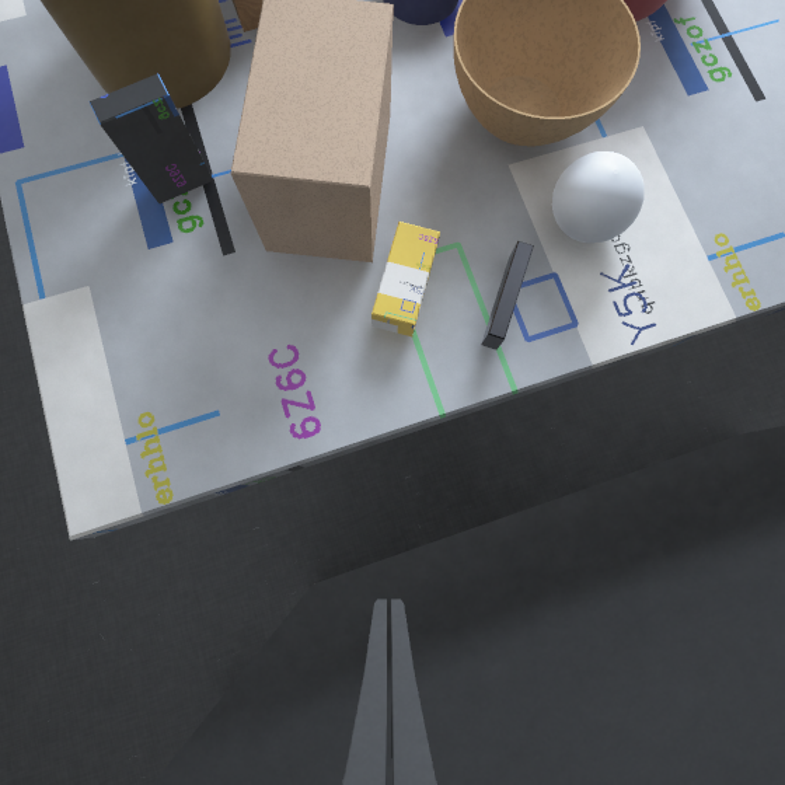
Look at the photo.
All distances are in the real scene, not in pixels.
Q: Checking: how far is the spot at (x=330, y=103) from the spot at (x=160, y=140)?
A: 4 inches.
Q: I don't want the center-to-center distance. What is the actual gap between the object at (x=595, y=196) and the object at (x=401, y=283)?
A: 3 inches.
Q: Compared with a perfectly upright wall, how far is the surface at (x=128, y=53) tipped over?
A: 1°.
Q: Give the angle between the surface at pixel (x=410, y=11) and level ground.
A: 84°.
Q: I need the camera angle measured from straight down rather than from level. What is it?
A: 12°.
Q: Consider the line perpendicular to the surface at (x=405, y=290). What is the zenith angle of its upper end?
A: 0°.
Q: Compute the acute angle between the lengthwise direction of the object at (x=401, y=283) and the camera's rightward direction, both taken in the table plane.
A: 75°.
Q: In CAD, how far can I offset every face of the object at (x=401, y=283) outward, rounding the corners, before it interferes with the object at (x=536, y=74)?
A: 3 inches.
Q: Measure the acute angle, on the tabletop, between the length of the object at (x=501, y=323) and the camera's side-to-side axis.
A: 71°.
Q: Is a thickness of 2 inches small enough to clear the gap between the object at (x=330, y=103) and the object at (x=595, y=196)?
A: Yes.
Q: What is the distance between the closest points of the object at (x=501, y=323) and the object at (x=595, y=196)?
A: 1 inch.
